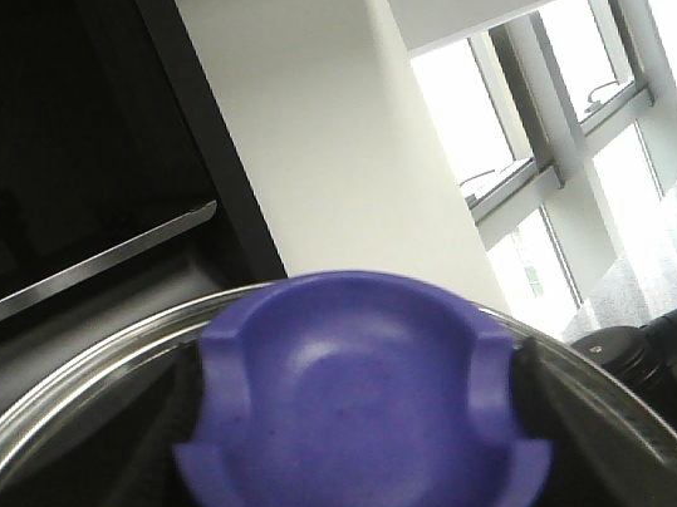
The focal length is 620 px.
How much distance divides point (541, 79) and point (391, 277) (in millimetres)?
1718

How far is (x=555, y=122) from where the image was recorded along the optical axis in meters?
1.70

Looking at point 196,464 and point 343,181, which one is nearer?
point 196,464

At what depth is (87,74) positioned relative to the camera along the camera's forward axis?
489 millimetres

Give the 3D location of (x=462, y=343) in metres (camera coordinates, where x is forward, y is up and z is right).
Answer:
(0.110, -0.016, 0.022)

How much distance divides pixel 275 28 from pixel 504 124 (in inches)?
47.92

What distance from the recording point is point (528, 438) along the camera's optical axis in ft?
0.33

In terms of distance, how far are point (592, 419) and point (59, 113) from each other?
47.7 cm

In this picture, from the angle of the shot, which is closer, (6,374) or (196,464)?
(196,464)

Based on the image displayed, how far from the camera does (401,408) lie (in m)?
0.11

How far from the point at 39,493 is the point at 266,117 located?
1.927 ft

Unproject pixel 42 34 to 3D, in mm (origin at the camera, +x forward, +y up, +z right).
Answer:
(470, 165, -223)

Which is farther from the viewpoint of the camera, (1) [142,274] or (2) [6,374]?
(1) [142,274]

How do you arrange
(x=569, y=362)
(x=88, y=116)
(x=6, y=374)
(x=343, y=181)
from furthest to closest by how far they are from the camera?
1. (x=343, y=181)
2. (x=88, y=116)
3. (x=6, y=374)
4. (x=569, y=362)

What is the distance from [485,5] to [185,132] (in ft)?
2.91

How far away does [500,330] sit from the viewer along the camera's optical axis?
111mm

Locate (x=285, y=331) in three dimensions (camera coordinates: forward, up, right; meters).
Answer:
(0.113, -0.014, -0.009)

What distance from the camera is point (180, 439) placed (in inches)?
3.71

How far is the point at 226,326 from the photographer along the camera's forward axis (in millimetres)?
107

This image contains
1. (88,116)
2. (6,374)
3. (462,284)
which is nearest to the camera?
(6,374)

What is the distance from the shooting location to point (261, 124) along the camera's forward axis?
62.8 centimetres

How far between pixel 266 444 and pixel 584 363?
0.06m

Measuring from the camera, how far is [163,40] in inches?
18.70
